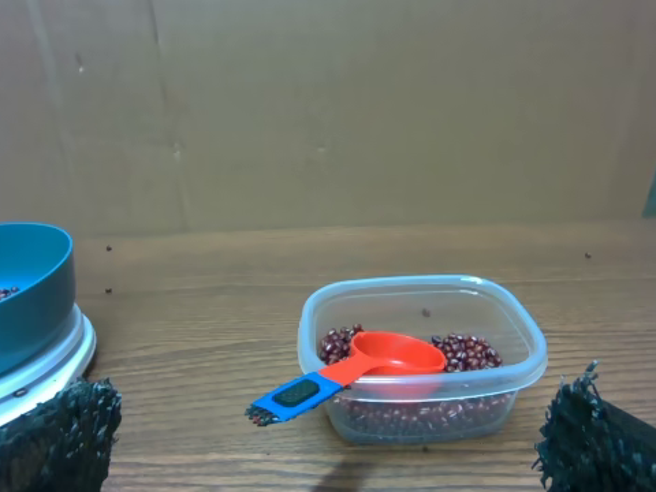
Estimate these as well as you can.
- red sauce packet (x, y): no red sauce packet in this image
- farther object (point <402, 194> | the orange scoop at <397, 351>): point <402, 194>
